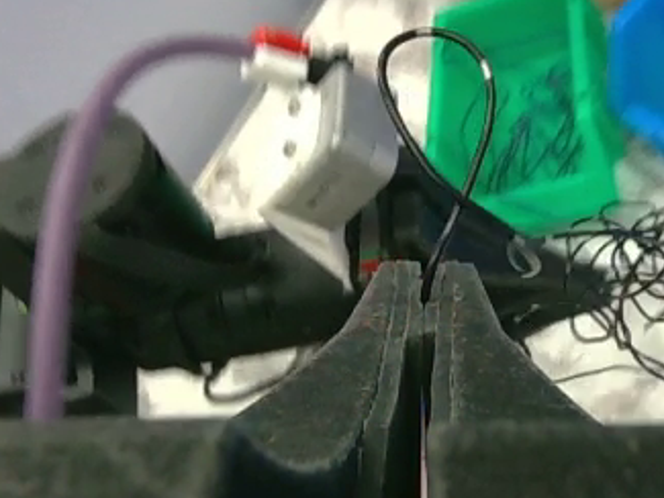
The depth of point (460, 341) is 10 centimetres.
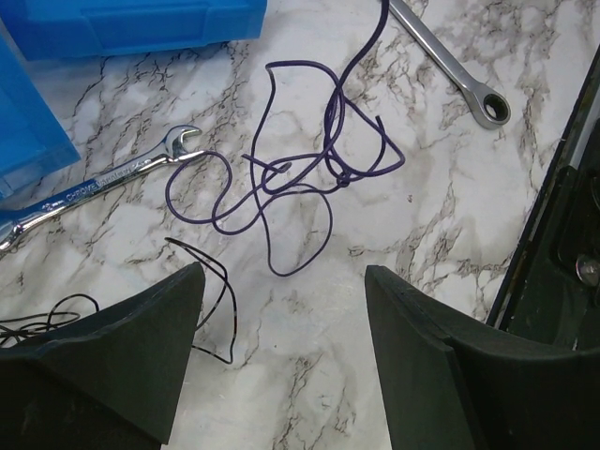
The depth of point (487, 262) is 31 centimetres.
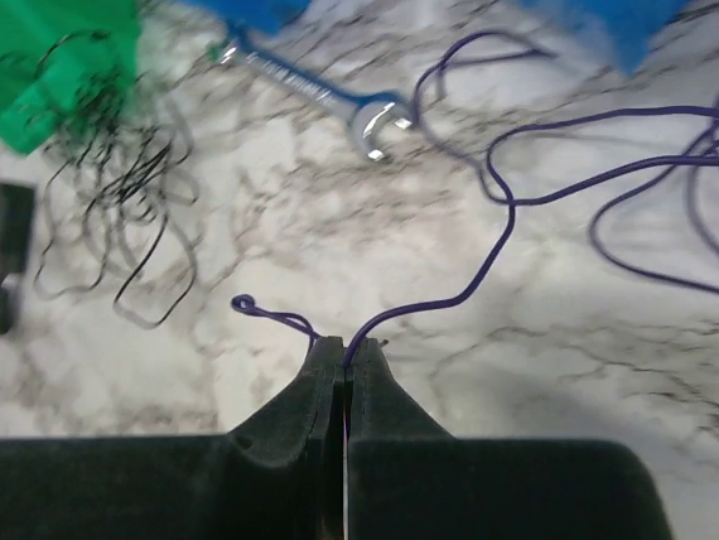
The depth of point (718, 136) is 14 centimetres.
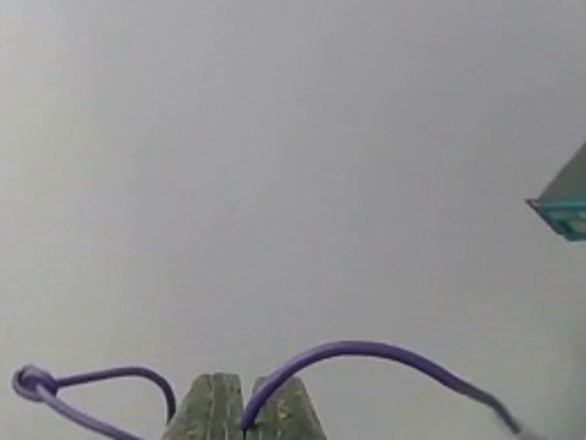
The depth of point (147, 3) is 80 centimetres.
